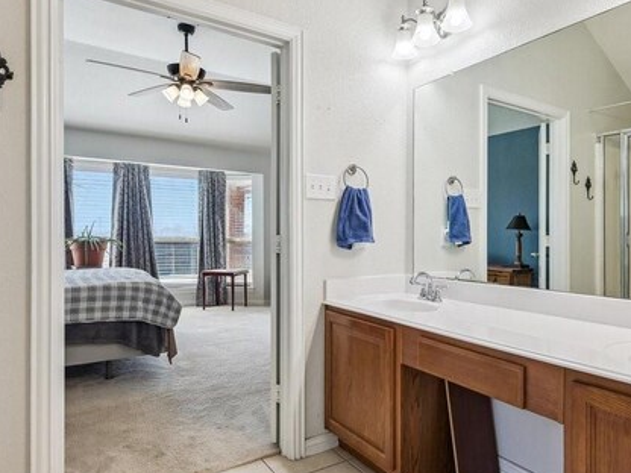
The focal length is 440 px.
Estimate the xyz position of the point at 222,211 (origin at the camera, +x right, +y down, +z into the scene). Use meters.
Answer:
(-1.36, -0.38, 6.98)

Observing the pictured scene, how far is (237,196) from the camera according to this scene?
717cm

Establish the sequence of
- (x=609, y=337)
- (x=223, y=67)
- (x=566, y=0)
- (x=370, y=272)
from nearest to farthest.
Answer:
(x=609, y=337), (x=566, y=0), (x=370, y=272), (x=223, y=67)

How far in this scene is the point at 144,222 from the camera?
6.45 m

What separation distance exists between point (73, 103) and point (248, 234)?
295 cm

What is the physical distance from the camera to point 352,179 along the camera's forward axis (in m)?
2.30

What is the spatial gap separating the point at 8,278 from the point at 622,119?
7.38 ft

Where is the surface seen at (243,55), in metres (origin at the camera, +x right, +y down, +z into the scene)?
(-0.57, -1.50, 3.80)

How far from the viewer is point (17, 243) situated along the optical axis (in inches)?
66.1

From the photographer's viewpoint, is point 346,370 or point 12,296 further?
point 346,370

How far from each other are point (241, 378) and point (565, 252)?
2.52 metres

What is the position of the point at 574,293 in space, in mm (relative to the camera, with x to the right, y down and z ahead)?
(1024, 226, 1637)

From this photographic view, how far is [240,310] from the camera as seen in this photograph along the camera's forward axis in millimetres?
6521

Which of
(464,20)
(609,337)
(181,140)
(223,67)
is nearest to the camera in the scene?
(609,337)

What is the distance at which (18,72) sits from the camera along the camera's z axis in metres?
1.66

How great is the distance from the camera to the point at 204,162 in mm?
6686

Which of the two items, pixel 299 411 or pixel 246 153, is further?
pixel 246 153

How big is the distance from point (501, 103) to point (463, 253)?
2.46ft

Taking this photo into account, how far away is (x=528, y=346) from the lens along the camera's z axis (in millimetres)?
1219

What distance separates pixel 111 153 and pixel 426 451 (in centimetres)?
558

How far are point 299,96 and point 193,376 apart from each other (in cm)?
235

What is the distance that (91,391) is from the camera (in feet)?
10.6

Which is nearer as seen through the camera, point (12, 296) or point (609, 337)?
point (609, 337)
